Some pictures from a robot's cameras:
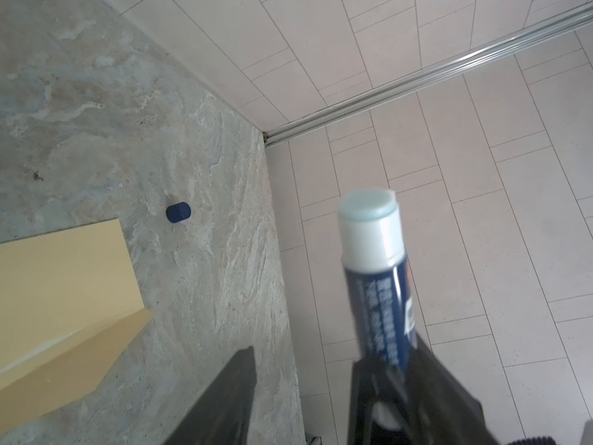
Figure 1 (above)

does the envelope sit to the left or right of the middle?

left

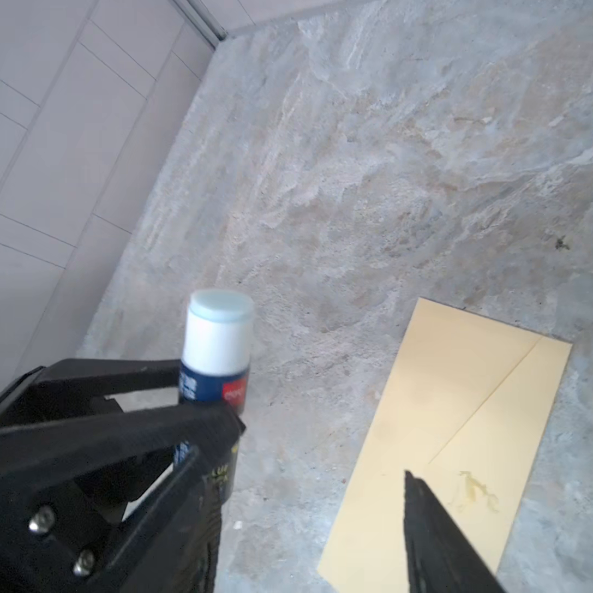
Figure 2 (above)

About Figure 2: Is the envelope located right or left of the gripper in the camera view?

right

